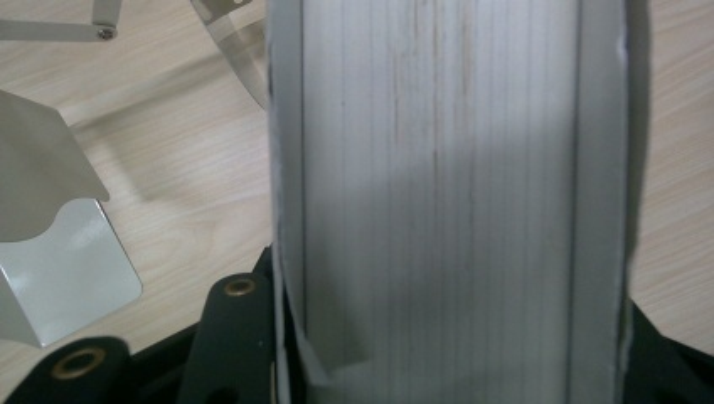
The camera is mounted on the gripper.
Prompt: What's the z-distance of the spot at (669, 174) from the camera? Roughly is fine.
Response: 29 cm from the camera.

Prompt: How long would a straight line from the spot at (671, 315) to the spot at (260, 214) be? Roughly is fine.
Response: Close to 34 cm.

Prompt: What's the distance to the spot at (260, 214) from the camera position? Roughly is fine.
Response: Approximately 28 cm.

Prompt: Who is nearer to the camera, the spot at (174, 295) or the spot at (248, 310)?
Response: The nearer one is the spot at (248, 310).

Prompt: Let me know the depth of the spot at (160, 180). Roughly is fine.
Response: 28 cm or so.

Prompt: Between the spot at (209, 145) and the spot at (160, 180), how far is it? Roughly is fine.
Response: Estimated: 5 cm.

